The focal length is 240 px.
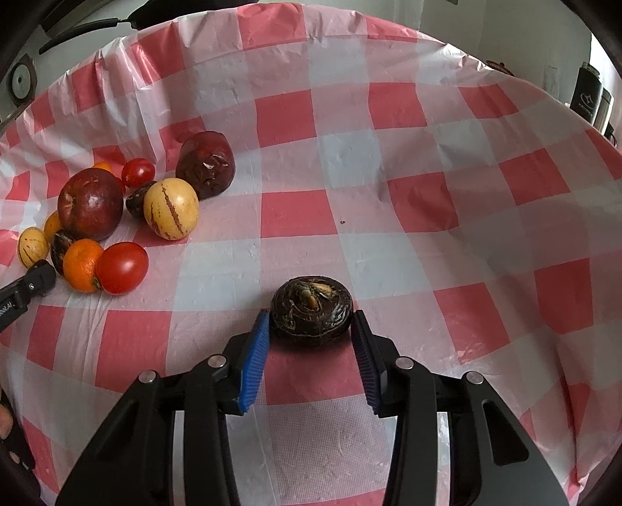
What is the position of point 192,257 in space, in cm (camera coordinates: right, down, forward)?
(-8.4, 0.0, 15.3)

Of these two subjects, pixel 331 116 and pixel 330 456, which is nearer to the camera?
pixel 330 456

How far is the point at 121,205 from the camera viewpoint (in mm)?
158

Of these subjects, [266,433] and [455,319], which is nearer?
[266,433]

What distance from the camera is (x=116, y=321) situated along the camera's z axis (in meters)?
0.115

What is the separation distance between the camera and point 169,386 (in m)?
0.065

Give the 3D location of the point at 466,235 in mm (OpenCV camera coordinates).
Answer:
(133, -19, 175)

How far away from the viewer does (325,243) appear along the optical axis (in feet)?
0.558

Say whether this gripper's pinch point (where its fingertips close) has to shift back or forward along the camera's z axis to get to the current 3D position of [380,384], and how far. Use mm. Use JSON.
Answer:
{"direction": "back", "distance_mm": 61}

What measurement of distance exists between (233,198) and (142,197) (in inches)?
3.24

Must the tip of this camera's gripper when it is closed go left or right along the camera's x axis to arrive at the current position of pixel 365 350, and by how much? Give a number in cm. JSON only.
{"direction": "right", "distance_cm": 2.0}

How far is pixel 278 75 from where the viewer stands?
0.171m

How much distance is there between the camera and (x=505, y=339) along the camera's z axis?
0.124 meters

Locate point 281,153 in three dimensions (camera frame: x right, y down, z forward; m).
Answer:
(-0.030, -0.101, 0.215)

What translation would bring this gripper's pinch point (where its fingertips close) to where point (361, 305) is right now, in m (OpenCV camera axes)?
(0.028, -0.008, 0.011)

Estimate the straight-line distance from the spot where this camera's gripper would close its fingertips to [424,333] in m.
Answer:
0.068

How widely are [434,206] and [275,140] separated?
6.38 inches

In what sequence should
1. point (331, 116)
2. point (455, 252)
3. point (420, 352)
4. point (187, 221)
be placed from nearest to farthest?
point (420, 352), point (187, 221), point (455, 252), point (331, 116)

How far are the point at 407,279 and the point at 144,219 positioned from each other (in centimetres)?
22.3

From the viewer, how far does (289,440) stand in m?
0.089

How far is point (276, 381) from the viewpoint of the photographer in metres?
0.108

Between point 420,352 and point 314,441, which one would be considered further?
point 420,352

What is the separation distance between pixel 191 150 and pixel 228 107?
68mm

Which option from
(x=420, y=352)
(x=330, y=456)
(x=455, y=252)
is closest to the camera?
(x=330, y=456)

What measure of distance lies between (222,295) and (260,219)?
0.070 metres

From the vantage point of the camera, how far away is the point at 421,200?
0.194 m

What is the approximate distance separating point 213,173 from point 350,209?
4.53 inches
